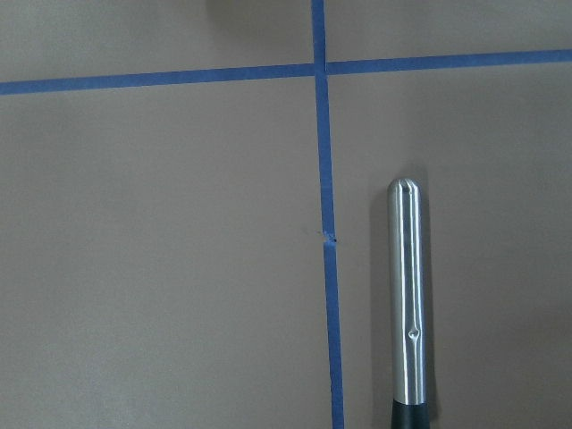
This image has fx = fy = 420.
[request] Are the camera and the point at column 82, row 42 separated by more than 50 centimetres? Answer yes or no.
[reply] no
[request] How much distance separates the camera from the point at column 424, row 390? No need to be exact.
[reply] 33 centimetres
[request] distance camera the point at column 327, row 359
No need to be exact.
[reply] 34 centimetres
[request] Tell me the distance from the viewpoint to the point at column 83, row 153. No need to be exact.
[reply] 34 centimetres
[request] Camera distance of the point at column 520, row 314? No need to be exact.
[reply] 34 centimetres
